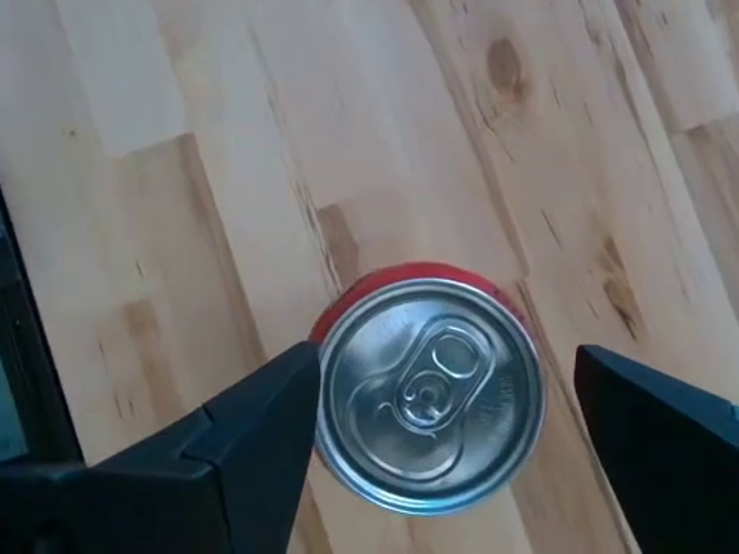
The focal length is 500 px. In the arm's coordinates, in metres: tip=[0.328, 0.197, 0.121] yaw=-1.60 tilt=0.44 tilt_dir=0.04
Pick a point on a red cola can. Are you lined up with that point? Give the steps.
Red cola can: at (428, 390)
Where the gripper would land: (459, 361)
Gap right in the picture ~ -0.007 m
Gap up in the picture ~ -0.007 m
Picture right, in the arm's axes = (cos(yaw), sin(yaw)) = (cos(-1.60), sin(-1.60)) = (-0.029, -1.000)
Picture up, in the arm's axes = (-sin(yaw), cos(yaw)) = (1.000, -0.029)
Move = gap right * picture right + gap up * picture up = -0.007 * (-0.029, -1.000) + (-0.007) * (1.000, -0.029) = (-0.007, 0.007) m
Target = tip + move = (0.328, 0.197) + (-0.007, 0.007) = (0.321, 0.204) m
Length of the move = sqrt((-0.007)**2 + 0.007**2) = 0.010 m
Lined up (within 0.02 m)? 0.010 < 0.02, so yes
